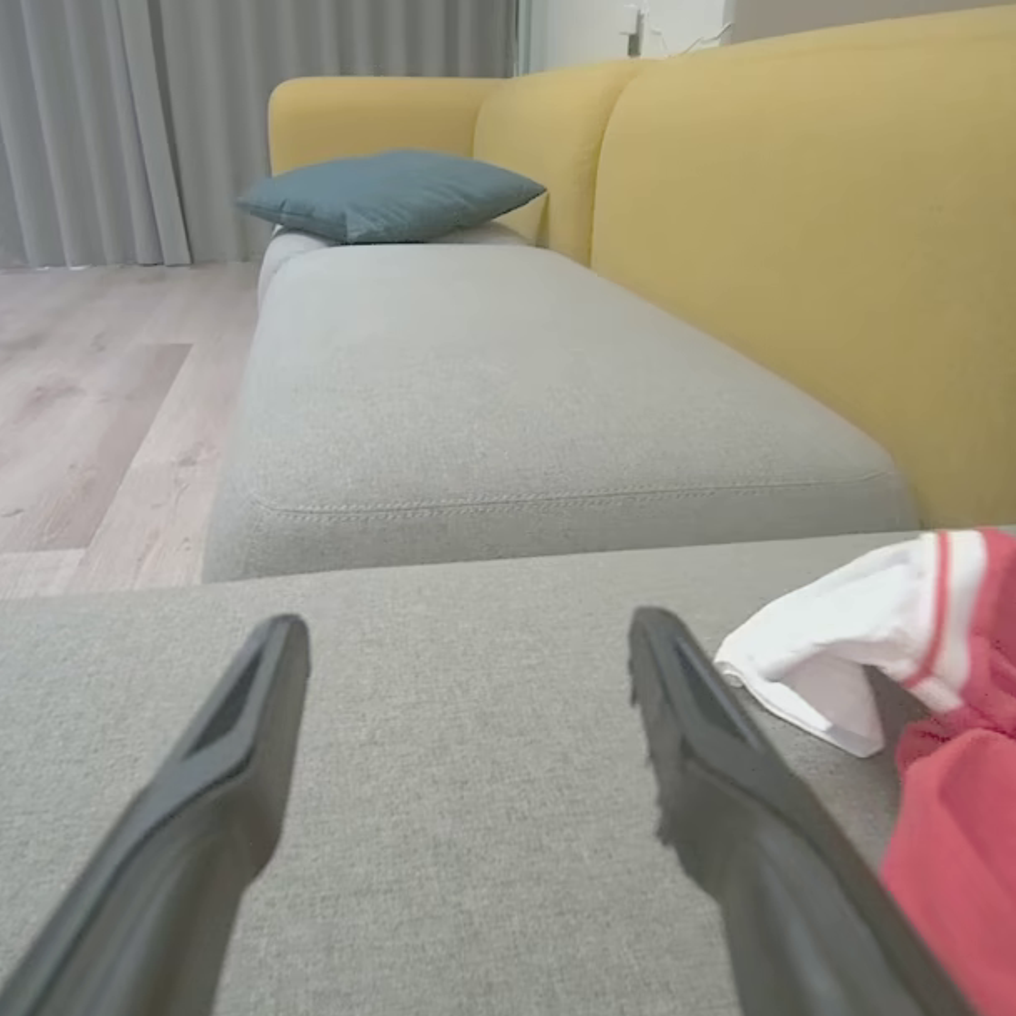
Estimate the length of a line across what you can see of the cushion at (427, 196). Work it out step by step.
Actual size ≈ 61.9 cm
Opposite edges: (242, 196), (533, 196)
Apparent size = 533 - 242 = 291 px
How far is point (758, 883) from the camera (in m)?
0.07
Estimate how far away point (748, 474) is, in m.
0.61
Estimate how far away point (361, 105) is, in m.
2.50
